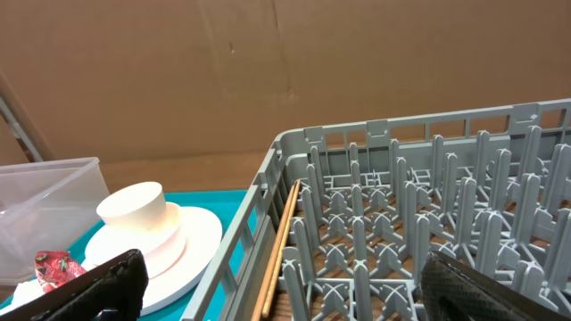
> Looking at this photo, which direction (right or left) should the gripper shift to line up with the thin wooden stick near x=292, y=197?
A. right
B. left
A
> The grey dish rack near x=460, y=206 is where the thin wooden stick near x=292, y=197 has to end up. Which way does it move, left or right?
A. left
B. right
B
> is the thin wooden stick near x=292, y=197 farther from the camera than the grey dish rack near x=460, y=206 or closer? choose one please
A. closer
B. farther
B
